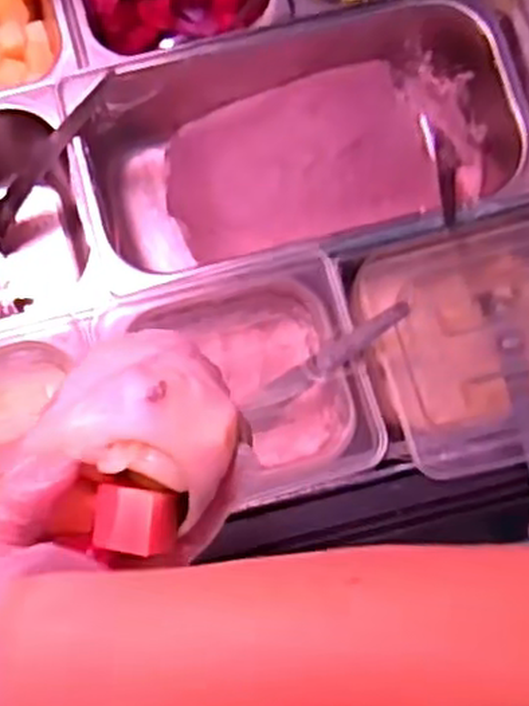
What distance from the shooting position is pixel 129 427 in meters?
0.351

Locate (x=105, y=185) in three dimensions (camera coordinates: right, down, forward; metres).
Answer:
(-0.131, -0.136, 0.687)

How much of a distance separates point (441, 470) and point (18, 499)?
33.4 centimetres

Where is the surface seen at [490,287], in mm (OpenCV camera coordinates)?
(170, -49, 685)

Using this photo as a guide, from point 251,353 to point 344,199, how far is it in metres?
0.142

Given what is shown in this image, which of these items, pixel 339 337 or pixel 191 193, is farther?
pixel 191 193

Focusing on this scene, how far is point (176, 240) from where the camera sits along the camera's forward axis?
0.699 metres

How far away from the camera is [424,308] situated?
2.116 ft

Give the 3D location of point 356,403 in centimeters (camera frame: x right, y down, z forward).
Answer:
(6.1, 3.5, 59.9)

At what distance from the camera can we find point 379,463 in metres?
0.598

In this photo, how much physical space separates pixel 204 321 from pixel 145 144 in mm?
187

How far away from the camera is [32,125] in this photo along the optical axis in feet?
2.041

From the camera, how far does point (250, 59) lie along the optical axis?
0.688 metres

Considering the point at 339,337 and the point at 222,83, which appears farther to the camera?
the point at 222,83

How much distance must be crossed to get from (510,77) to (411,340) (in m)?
0.200

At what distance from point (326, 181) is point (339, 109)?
54 millimetres

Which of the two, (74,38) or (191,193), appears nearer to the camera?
(74,38)

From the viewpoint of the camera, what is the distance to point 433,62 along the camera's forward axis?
2.329 feet

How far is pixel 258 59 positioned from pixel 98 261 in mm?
220

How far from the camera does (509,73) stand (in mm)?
640

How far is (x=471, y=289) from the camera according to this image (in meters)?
0.689
